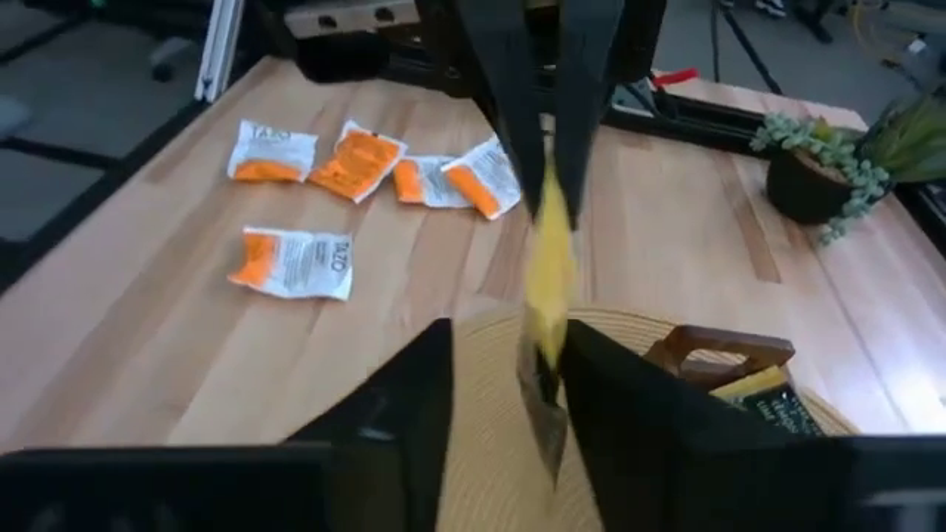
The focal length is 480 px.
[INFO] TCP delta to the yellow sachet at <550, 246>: 6 mm right, 23 mm up and 1 mm forward.
